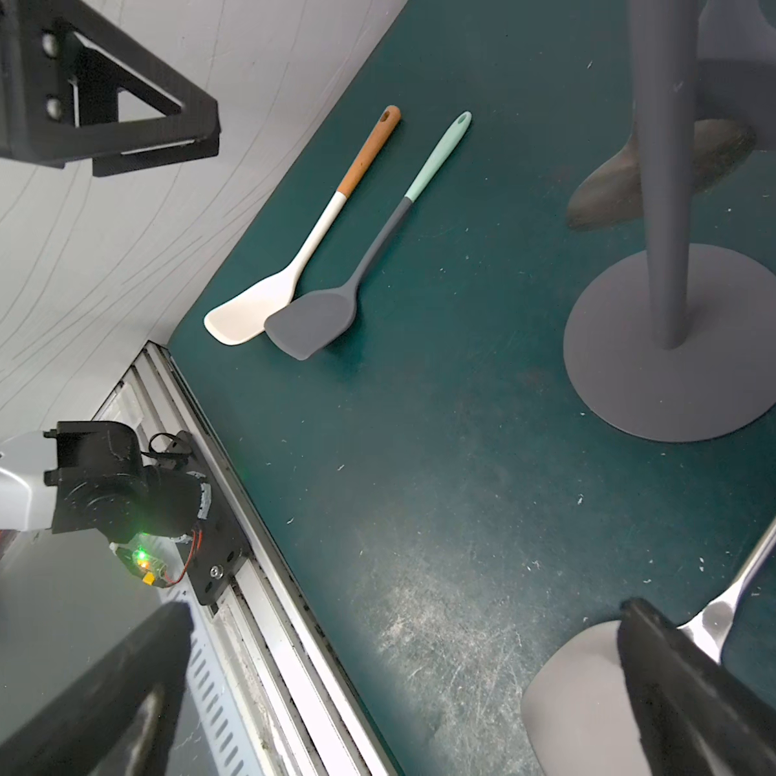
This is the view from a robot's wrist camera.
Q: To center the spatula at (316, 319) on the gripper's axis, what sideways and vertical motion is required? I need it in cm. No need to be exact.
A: 9 centimeters left, 7 centimeters down.
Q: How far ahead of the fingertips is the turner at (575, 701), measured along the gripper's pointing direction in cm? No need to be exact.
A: Approximately 9 centimeters.
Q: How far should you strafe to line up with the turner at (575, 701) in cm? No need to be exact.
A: 10 centimeters right.
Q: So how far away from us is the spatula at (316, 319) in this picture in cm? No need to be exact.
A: Approximately 47 centimeters.
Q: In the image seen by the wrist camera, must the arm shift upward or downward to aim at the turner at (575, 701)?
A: Down.
